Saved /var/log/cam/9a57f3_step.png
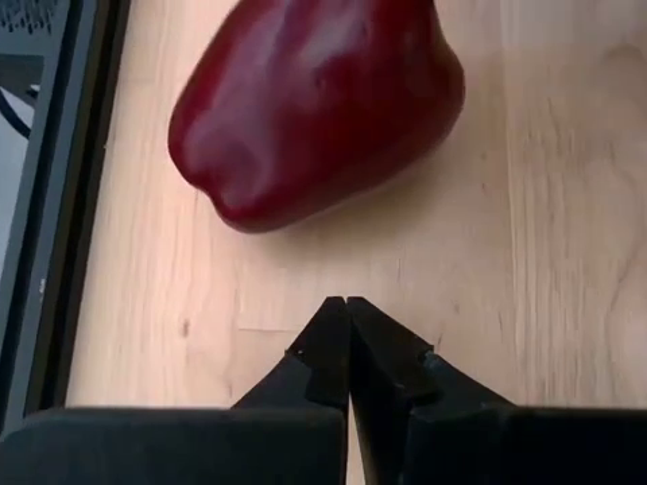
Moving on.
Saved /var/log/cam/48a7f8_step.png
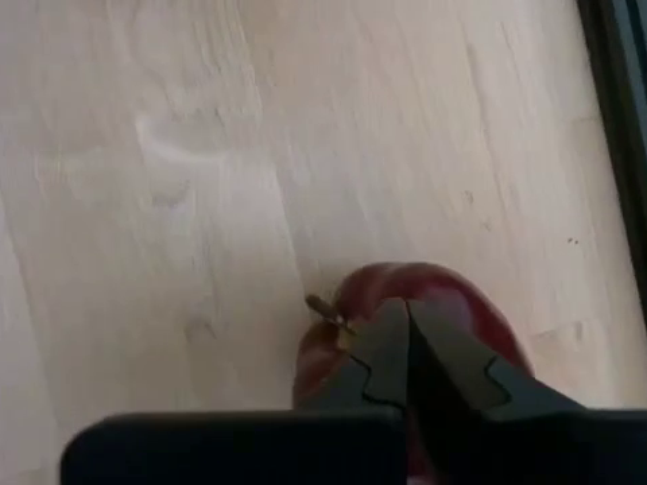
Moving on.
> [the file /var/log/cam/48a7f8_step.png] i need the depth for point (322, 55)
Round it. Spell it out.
eighteen centimetres
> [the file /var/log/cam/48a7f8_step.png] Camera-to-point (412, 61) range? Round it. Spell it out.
nineteen centimetres
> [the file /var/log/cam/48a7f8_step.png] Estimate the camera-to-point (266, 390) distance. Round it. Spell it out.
seventeen centimetres
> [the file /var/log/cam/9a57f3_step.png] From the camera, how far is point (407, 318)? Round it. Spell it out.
fifteen centimetres
